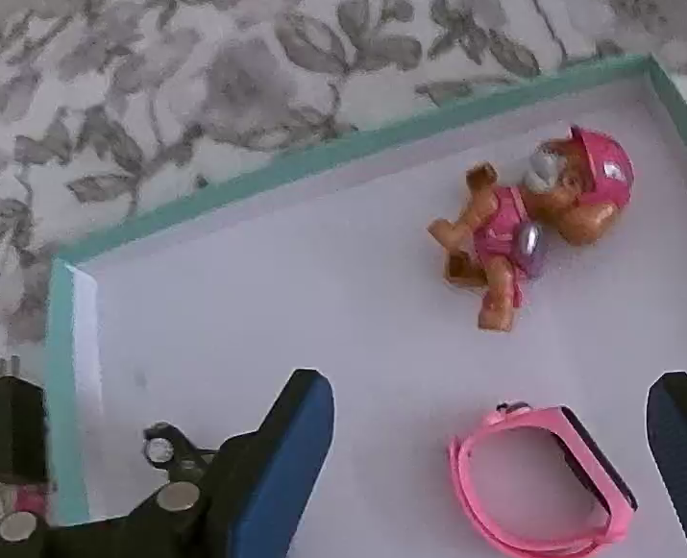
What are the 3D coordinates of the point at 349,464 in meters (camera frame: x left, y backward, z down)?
(0.000, -0.221, 0.071)

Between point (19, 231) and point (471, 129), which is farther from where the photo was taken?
point (19, 231)

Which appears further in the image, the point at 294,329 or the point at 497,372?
the point at 294,329

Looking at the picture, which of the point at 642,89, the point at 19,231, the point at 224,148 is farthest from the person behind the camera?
the point at 19,231

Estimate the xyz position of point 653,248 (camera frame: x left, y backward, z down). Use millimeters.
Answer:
(-119, -206, -11)

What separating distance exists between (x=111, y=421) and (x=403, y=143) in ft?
0.615

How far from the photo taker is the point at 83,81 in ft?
1.185

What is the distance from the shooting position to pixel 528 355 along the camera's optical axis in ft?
0.691

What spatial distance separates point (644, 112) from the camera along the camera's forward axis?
0.222 m

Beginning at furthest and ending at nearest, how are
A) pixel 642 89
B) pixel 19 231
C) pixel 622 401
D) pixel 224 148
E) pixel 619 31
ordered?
pixel 19 231 > pixel 224 148 > pixel 619 31 > pixel 642 89 > pixel 622 401

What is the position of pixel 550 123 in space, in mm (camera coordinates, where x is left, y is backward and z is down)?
(-86, -233, -66)

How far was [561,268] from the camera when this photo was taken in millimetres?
217

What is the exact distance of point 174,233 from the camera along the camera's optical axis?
273 millimetres

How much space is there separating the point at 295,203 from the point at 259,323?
0.055 metres

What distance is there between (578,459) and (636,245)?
0.089 meters

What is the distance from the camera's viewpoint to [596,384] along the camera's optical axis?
198 mm

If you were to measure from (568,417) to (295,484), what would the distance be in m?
0.122

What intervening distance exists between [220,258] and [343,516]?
4.95 inches

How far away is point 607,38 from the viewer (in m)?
0.243

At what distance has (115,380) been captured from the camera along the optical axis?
0.271 metres

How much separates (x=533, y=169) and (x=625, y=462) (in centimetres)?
11.2

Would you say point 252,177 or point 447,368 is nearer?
point 447,368

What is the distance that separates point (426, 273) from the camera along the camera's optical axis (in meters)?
0.235
